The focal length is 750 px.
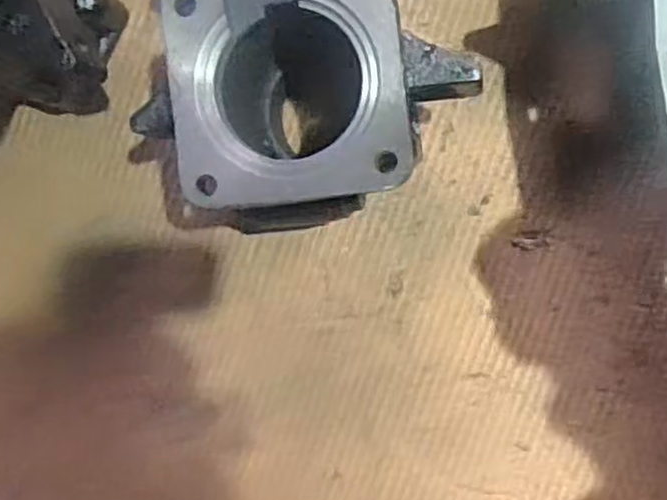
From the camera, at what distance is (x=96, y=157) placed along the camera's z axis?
499 millimetres

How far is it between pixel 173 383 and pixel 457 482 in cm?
19.3

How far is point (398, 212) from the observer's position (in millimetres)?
466

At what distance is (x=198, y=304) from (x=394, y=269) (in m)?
0.13

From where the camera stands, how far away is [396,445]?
1.560 ft

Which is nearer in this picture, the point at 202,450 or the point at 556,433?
the point at 556,433

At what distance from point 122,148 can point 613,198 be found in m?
0.31

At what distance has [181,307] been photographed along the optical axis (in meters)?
0.50

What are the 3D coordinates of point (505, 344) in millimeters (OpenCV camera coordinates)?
(107, 58, 459)

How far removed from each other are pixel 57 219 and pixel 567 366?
34.1 centimetres

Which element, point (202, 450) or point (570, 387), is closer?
point (570, 387)

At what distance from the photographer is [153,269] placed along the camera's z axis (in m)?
0.50

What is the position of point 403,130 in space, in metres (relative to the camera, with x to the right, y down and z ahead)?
(0.033, -0.054, 0.337)

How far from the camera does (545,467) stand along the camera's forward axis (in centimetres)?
45.8

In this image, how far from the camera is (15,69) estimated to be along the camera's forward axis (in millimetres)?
408

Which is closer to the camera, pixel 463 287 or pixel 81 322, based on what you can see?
pixel 463 287

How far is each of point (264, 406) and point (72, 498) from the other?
0.16 metres

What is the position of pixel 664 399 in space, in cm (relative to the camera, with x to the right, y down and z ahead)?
(20.1, 9.0, 44.3)

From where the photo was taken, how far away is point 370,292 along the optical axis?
47.1cm

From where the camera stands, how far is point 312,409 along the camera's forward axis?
484 millimetres

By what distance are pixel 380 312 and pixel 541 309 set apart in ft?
0.33
